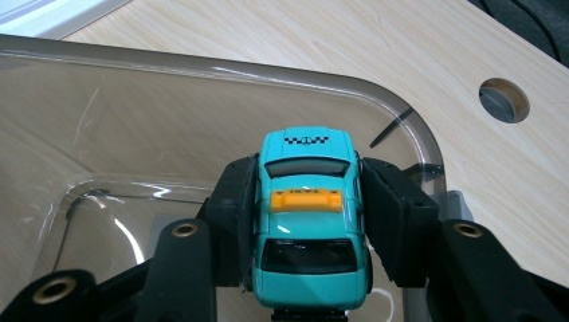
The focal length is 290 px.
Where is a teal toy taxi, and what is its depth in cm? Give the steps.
Position in the image: (313, 263)
Edge pixels: (256, 218), (363, 218)
Size in the image = 363 - 256 = 107 px
Real size ≈ 3.1 cm
Distance = focal length · real size / size in the image = 290 · 3.1 / 107 = 8.4 cm
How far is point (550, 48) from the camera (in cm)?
118.5
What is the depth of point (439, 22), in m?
0.306
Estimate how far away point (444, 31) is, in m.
0.302
